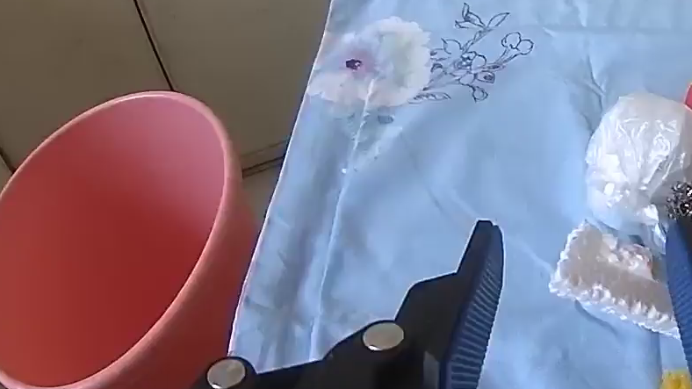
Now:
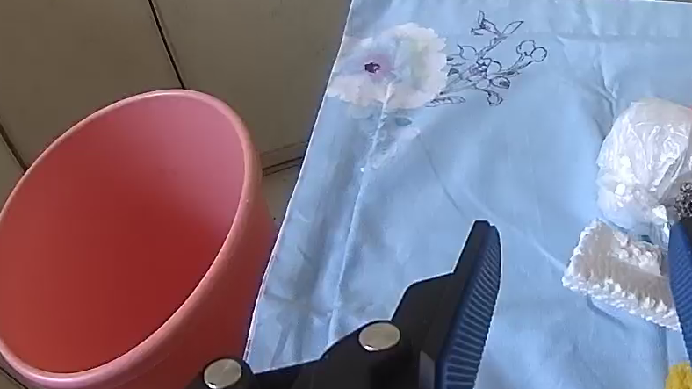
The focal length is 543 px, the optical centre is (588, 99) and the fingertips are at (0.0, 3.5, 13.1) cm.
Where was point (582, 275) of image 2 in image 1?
[569, 281]
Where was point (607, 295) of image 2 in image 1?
[596, 301]
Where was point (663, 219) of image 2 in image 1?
[654, 219]
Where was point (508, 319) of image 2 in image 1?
[495, 326]
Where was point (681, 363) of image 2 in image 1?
[676, 370]
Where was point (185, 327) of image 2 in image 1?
[166, 338]
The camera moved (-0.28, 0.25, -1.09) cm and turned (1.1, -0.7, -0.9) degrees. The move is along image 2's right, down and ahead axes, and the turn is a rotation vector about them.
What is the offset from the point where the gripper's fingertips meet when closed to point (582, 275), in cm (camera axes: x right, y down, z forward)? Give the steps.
Same point in image 1: (569, 281)
Lens distortion: too large to triangulate
Depth ≈ 18.9 cm
Right of the camera ≈ -0.2 cm
Down from the camera ≈ 6.3 cm
Offset = (right, down, depth) - fingertips = (-0.2, 6.3, 18.9) - (0.0, 3.5, 13.1) = (-0.2, 2.8, 5.8) cm
Would the fingertips close on that exact spot? no
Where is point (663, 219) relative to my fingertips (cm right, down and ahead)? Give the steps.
Same point in image 1: (654, 219)
Lens distortion: small
Corrected for the turn = (654, 219) rotated by (-1.1, 0.7, 0.9) degrees = (659, 231)
Disparity in y = 231 - 219 = 12 px
Pixels from centre = 231 - 99 = 132 px
Depth = (focal length * move down - pixels from centre * move ahead) / disparity = (543 * 0.25 - 132 * (-1.09)) / 12 = (135.75 - (-143.88)) / 12 = 279.63 / 12 = 23.3 cm
Right of the camera = (x - centre x) * depth / focal length = (663 - 588) * 23.3 / 543 = 3.2 cm
Down from the camera = (y - centre y) * depth / focal length = (219 - 99) * 23.3 / 543 = 5.1 cm
Offset = (right, down, depth) - fingertips = (3.2, 5.1, 23.3) - (0.0, 3.5, 13.1) = (3.2, 1.6, 10.2) cm
Would the fingertips close on that exact spot? no
